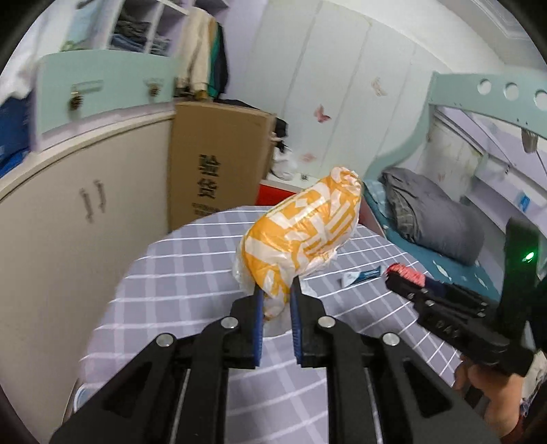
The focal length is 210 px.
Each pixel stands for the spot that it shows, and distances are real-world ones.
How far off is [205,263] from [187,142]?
0.796m

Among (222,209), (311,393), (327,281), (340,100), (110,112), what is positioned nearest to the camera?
(311,393)

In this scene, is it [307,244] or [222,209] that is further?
[222,209]

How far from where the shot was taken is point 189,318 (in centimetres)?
18.9

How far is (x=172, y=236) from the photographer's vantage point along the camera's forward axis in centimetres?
28.3

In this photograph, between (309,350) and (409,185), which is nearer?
(309,350)

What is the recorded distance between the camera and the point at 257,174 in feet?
3.131

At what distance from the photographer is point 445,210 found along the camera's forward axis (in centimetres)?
98.9

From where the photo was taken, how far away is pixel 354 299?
10.40 inches

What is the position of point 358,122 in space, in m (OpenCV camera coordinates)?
(0.626, -0.735, 1.340)

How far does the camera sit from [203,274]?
0.796ft

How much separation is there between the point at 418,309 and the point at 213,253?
0.821 feet

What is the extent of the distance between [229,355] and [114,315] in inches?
7.40

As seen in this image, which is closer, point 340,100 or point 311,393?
point 311,393

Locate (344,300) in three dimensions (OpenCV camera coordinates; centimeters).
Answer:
(9.6, 10.5, 25.9)

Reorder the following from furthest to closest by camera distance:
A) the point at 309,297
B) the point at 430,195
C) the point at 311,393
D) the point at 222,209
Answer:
the point at 430,195, the point at 222,209, the point at 311,393, the point at 309,297

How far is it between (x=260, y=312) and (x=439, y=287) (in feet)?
0.647

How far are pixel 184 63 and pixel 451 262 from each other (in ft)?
6.367

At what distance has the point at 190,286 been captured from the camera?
0.734 feet

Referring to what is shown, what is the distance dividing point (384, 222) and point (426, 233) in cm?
28.3

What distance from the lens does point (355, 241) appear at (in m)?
0.386

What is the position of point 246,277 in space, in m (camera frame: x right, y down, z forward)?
(-0.014, 0.030, 0.110)

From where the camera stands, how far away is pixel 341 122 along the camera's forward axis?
4.475ft
